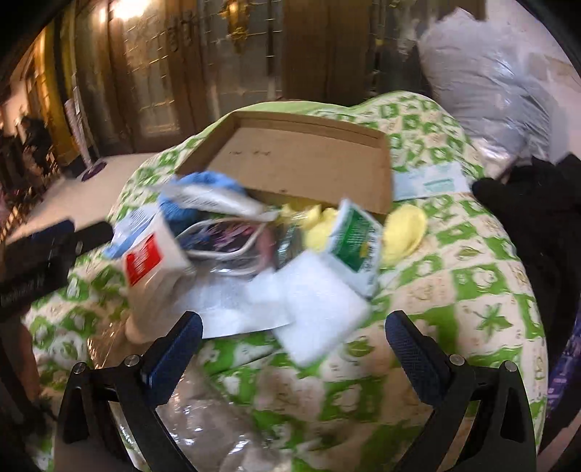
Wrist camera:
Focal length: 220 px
So is pixel [137, 405] further from the camera than 2 cm, would you say? True or false? True.
distance from pixel [258, 273] to pixel [137, 405]? [centimetres] No need to be exact. 16
What distance separates pixel [397, 349] from the camera? [centimetres] No need to be exact. 9
Need the closer of pixel [435, 303] and pixel [281, 281] to the camera. pixel [435, 303]
